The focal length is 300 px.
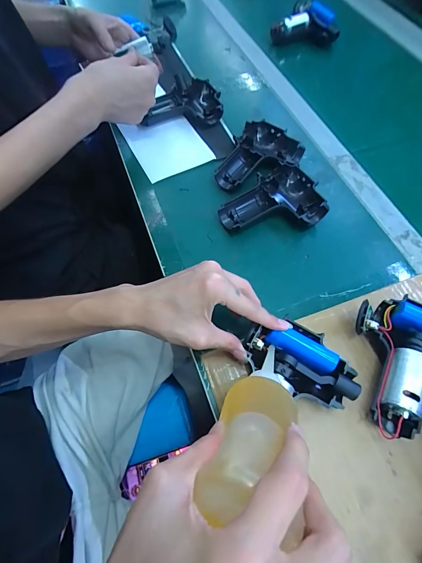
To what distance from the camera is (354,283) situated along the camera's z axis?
14.44 inches

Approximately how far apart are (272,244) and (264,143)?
0.191m

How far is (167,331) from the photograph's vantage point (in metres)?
0.260

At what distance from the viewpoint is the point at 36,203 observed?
1.483 ft

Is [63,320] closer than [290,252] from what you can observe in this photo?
Yes

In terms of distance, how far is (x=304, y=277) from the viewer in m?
0.370

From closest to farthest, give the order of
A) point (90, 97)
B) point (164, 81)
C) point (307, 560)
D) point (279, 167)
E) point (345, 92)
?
point (307, 560)
point (90, 97)
point (279, 167)
point (164, 81)
point (345, 92)

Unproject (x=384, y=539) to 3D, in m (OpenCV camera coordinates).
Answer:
(0.145, 0.217, 0.251)

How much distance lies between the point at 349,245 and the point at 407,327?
131 mm

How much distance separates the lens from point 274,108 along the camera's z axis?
545 mm

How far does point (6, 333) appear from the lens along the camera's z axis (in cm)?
28.8

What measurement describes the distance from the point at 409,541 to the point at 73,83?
1.914ft

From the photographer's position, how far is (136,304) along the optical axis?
0.267 meters

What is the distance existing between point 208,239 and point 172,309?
0.540ft

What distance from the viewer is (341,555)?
131 millimetres

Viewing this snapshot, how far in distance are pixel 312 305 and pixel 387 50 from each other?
68.4 centimetres

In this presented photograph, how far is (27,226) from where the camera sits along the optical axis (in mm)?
437

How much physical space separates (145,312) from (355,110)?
0.825m

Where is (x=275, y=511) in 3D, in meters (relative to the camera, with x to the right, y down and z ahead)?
(0.027, 0.098, 0.127)

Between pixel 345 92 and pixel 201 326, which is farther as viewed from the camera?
pixel 345 92

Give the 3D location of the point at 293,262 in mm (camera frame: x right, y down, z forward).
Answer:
(105, -24, 382)

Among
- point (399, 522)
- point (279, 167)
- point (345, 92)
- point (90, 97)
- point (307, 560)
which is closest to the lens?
point (307, 560)

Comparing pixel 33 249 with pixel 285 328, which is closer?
pixel 285 328
